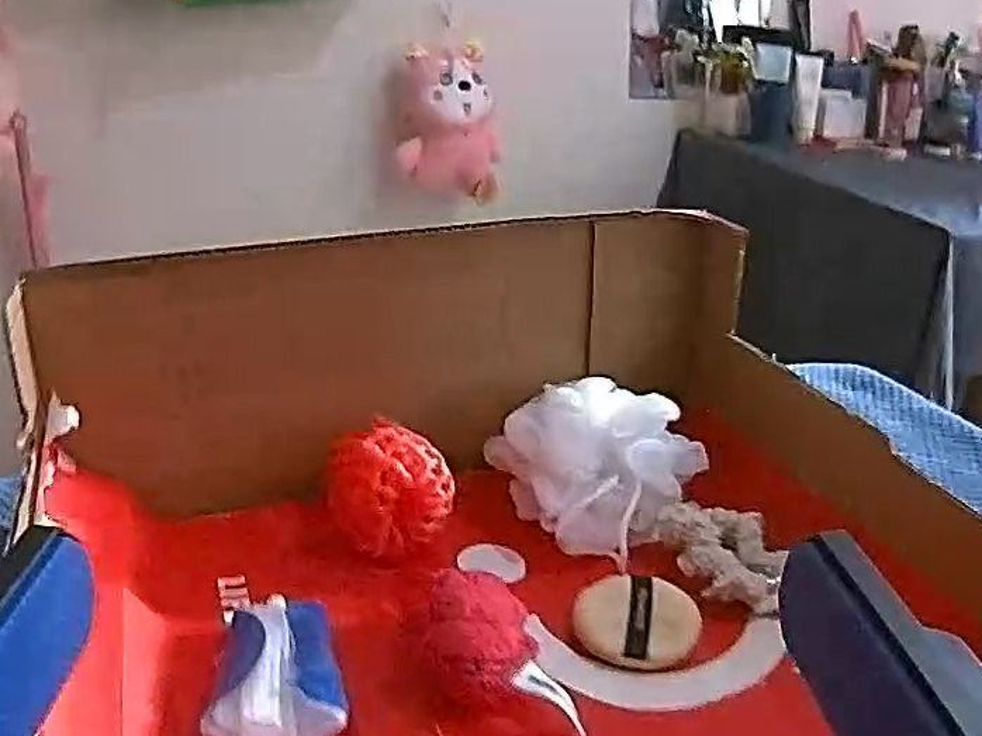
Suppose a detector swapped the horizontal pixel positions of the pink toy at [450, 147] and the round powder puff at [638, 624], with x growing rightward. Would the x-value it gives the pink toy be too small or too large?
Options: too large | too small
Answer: too large
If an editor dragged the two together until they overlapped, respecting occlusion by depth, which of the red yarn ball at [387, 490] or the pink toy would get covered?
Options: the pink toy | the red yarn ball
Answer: the pink toy
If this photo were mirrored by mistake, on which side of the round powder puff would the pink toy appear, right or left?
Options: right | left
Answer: right
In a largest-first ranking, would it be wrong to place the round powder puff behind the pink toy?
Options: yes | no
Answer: no
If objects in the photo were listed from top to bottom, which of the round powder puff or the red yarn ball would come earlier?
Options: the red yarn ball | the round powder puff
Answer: the red yarn ball
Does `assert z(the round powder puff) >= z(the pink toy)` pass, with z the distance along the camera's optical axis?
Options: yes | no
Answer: no
